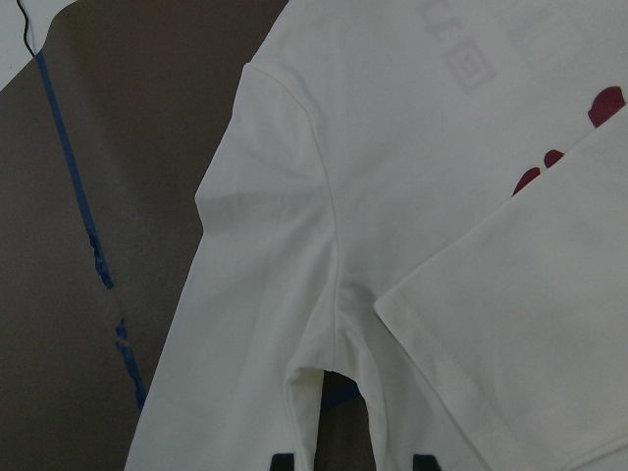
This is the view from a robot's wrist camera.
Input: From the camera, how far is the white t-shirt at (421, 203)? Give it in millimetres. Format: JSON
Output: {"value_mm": 262}
